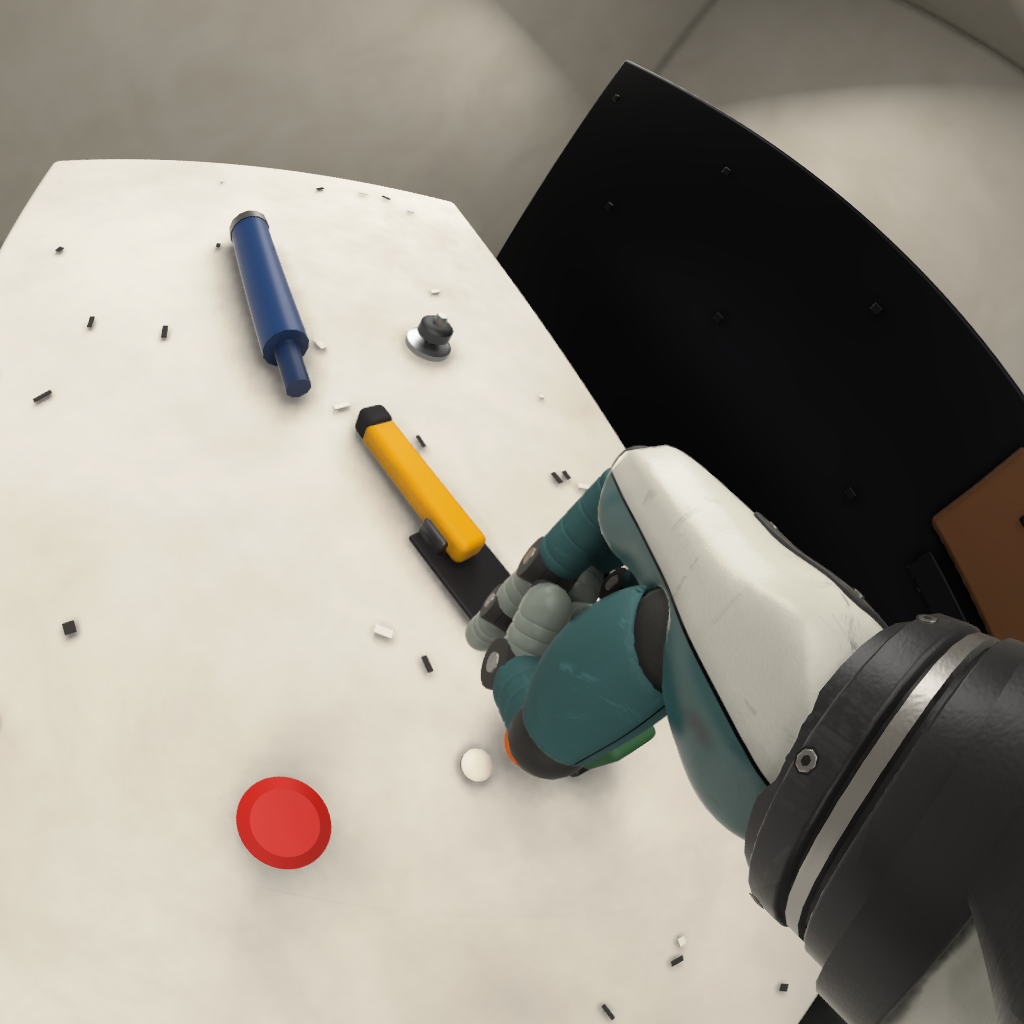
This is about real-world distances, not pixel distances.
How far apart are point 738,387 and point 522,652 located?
2.898ft

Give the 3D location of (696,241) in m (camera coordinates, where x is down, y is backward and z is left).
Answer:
(-0.544, -0.889, -0.371)

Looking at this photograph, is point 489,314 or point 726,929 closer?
point 726,929

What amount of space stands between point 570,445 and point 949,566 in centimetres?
64.0

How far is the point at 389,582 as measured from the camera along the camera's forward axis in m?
0.442

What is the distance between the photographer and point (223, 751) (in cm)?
29.3

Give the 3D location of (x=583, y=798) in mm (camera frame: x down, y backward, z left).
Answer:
(256, -407, -64)

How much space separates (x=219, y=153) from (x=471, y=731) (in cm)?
218.5

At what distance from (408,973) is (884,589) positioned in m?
0.842

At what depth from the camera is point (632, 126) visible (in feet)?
3.088

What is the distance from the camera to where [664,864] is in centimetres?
39.8

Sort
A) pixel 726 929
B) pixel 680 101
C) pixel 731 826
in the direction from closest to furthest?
pixel 731 826
pixel 726 929
pixel 680 101

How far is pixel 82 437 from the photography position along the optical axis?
35.0cm

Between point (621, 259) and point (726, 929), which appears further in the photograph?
point (621, 259)

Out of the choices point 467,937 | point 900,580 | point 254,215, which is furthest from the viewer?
point 900,580

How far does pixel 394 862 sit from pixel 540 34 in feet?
8.350

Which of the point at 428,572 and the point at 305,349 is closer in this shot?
the point at 428,572

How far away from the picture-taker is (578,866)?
0.365 metres

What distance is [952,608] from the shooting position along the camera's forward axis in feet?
1.858

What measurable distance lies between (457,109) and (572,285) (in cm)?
133.8

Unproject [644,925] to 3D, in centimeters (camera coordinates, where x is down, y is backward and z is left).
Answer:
(37.7, -35.1, -12.1)

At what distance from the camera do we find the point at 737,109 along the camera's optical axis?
1548mm

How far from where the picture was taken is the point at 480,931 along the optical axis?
0.298 meters
